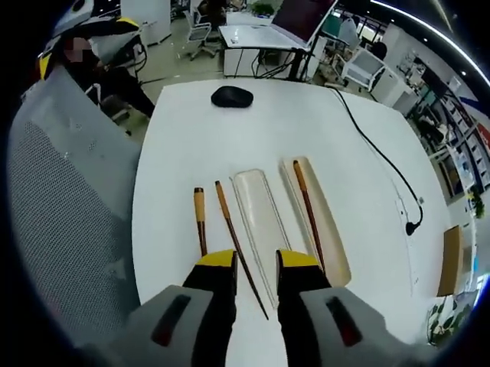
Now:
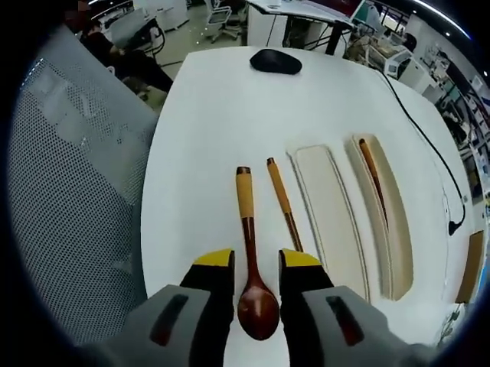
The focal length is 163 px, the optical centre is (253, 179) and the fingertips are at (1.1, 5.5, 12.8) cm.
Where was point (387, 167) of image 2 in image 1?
[316, 182]
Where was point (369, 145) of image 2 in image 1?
[301, 165]
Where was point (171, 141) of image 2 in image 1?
[151, 169]
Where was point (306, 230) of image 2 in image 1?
[243, 235]
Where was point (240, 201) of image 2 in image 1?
[197, 214]
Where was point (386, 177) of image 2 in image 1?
[316, 190]
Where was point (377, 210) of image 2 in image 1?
[303, 219]
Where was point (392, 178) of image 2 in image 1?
[320, 191]
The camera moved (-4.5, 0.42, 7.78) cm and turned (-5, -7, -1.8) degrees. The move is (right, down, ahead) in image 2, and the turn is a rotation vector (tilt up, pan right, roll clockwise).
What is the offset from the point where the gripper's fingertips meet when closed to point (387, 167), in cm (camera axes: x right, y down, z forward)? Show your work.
Match in image 1: (316, 182)
Lens distortion: too large to triangulate
Estimated depth ~ 16.5 cm
Right of the camera ~ 18.4 cm
Down from the camera ~ -1.7 cm
From the fingertips = (right, down, depth) - fingertips = (18.4, -1.7, 16.5) - (1.1, 5.5, 12.8) = (17.3, -7.2, 3.7) cm
Is that point where the fingertips would close? no
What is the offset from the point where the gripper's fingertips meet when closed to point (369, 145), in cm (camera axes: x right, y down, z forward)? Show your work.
Match in image 1: (301, 165)
Lens distortion: too large to triangulate
Estimated depth ~ 18.5 cm
Right of the camera ~ 16.6 cm
Down from the camera ~ -4.8 cm
From the fingertips = (right, down, depth) - fingertips = (16.6, -4.8, 18.5) - (1.1, 5.5, 12.8) = (15.5, -10.3, 5.7) cm
Is that point where the fingertips would close? no
